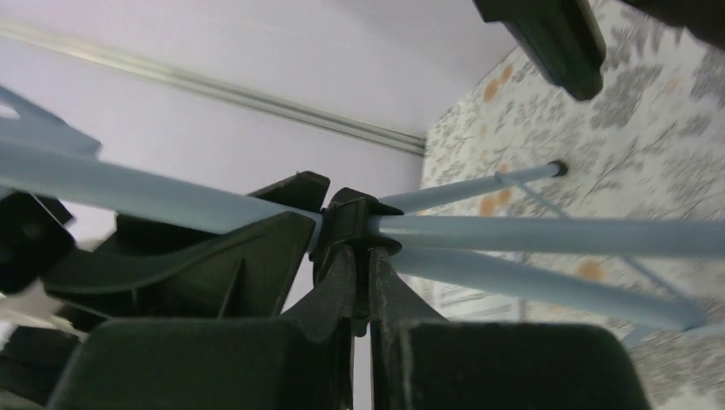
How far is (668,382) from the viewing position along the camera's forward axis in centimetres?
26.1

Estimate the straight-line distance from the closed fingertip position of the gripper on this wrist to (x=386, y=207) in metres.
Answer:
0.021

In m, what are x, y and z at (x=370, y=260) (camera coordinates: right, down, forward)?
(0.002, 0.017, 0.127)

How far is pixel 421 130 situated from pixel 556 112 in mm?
409

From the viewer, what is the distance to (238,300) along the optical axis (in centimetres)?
15.8

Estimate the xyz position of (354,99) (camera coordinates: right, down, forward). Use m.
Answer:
(-0.023, -0.220, 0.742)

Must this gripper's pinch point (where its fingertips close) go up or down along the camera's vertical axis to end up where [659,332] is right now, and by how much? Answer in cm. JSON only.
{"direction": "down", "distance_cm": 7.4}

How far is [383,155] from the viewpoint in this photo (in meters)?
0.845

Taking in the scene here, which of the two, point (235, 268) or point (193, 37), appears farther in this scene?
point (193, 37)

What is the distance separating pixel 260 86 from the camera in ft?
2.427

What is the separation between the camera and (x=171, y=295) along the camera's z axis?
0.160 metres

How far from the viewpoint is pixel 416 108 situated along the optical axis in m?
0.747

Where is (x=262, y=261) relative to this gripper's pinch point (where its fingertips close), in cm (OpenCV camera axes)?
(-4.2, 0.3, 0.3)

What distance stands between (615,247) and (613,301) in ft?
0.282

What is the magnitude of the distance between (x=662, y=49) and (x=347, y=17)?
392mm

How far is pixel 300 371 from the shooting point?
0.037m

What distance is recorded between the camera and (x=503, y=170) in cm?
51.4

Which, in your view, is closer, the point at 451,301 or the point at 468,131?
the point at 451,301

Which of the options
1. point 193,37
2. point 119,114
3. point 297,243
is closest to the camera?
point 297,243

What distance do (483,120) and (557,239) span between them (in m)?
0.510

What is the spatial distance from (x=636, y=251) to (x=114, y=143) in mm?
793

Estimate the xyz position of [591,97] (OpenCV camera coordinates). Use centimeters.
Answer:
(13.1, -6.5, 21.4)

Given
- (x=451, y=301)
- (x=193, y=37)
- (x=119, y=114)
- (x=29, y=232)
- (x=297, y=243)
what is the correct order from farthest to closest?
(x=119, y=114) → (x=193, y=37) → (x=451, y=301) → (x=29, y=232) → (x=297, y=243)

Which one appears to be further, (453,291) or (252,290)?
(453,291)

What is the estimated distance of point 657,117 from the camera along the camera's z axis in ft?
1.030

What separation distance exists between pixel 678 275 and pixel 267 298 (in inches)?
11.65

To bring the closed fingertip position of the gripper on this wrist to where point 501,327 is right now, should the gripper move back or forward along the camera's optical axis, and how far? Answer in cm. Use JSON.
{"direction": "back", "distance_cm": 11.6}
